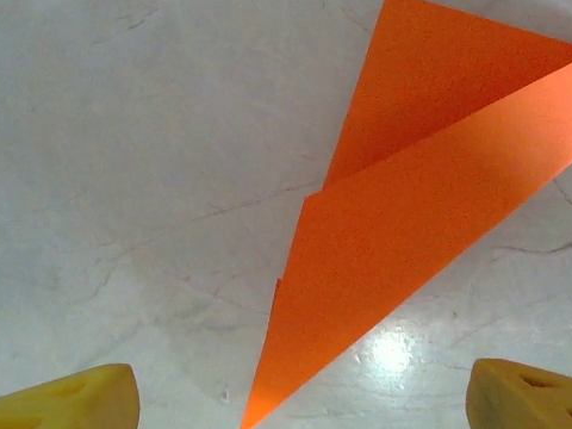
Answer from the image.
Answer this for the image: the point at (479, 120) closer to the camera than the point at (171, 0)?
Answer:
yes
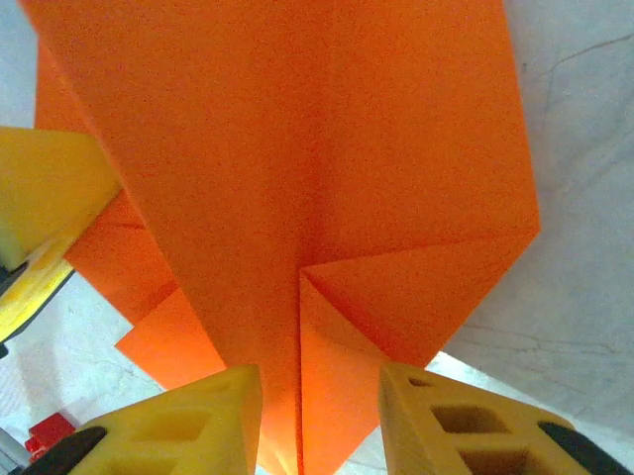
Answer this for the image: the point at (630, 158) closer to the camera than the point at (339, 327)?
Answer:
yes
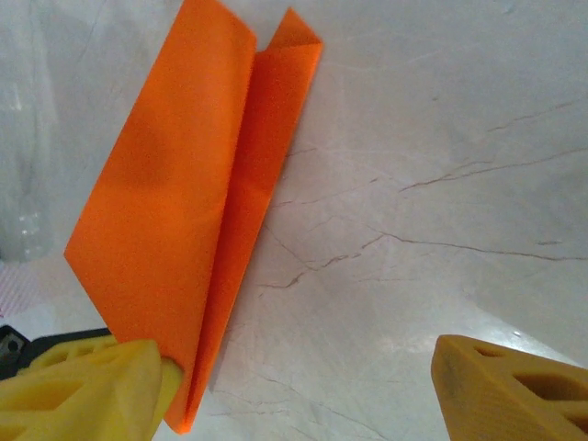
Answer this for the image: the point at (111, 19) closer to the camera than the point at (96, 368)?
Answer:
no
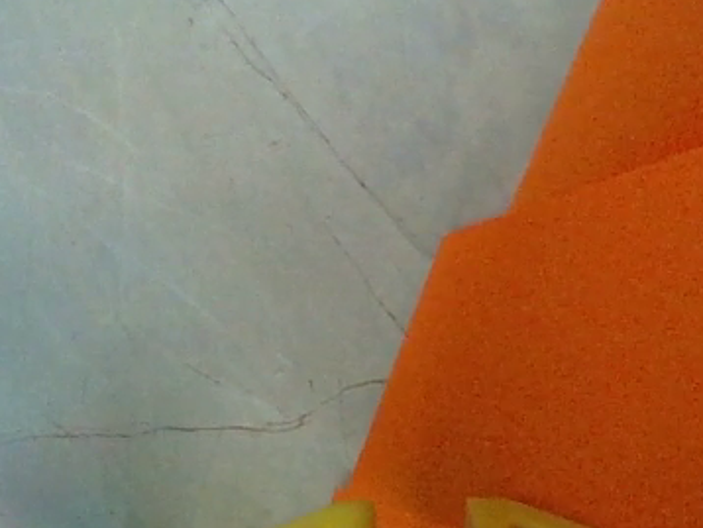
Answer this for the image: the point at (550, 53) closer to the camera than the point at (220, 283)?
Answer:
yes
